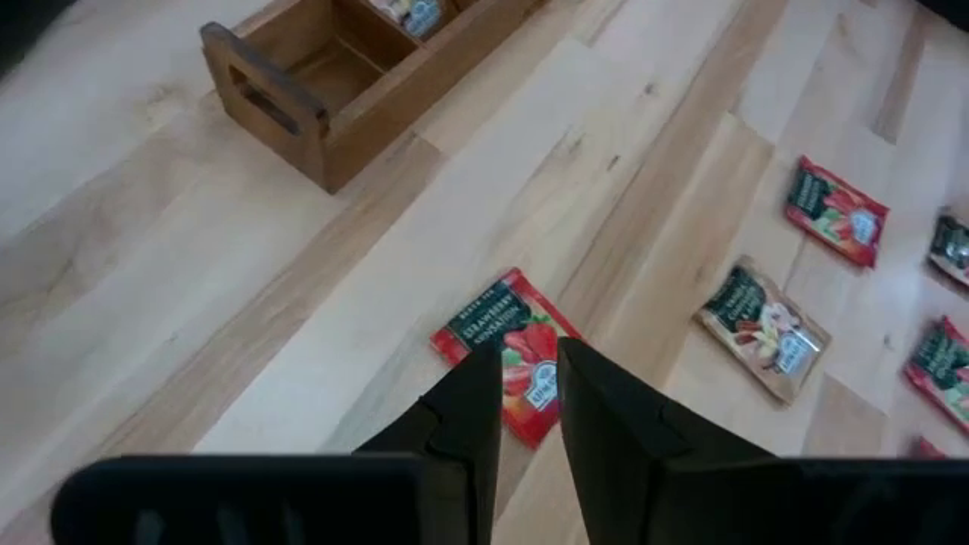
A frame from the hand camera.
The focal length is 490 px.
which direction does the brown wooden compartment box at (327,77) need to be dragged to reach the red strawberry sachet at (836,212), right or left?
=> Right.
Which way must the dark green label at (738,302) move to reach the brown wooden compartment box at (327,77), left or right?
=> Left.
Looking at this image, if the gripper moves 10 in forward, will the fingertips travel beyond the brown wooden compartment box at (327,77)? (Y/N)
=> Y.
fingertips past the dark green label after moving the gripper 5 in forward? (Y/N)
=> N.
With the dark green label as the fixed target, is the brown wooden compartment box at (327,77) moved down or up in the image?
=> Down.
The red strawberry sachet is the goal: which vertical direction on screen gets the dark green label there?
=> Up.
